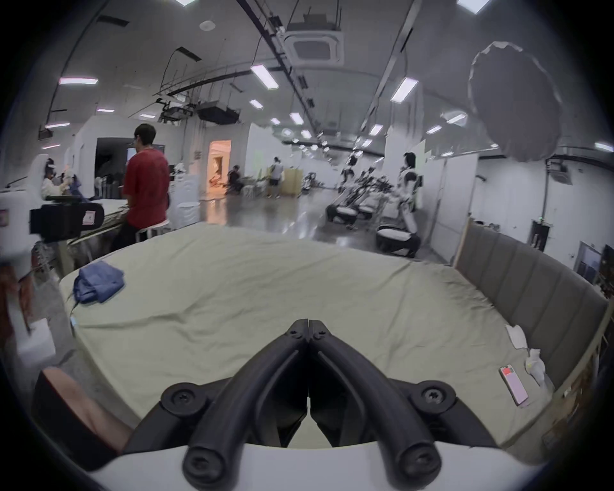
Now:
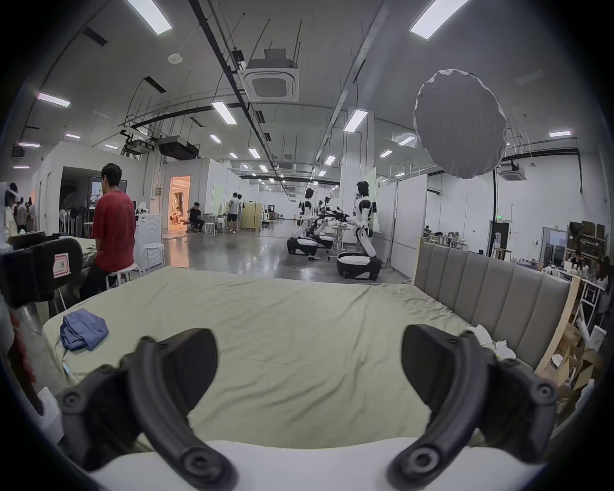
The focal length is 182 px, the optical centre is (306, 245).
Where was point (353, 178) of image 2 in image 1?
[399, 151]
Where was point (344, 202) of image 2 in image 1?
[388, 174]
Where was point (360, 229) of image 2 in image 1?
[404, 203]
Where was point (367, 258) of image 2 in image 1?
[408, 234]
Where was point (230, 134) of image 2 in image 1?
[271, 99]
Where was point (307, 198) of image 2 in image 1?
[350, 165]
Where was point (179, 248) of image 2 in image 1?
[217, 209]
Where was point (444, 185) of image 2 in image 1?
[491, 173]
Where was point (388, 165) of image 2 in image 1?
[436, 143]
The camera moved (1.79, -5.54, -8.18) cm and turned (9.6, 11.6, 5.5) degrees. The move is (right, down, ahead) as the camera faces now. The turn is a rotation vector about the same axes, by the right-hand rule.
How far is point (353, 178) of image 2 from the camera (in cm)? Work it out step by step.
Same point in image 1: (399, 151)
Lens distortion: too large to triangulate
Estimated depth ~ 619.9 cm
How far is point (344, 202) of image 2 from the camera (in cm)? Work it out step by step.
Same point in image 1: (388, 174)
Lens distortion: too large to triangulate
Estimated depth ~ 635.5 cm
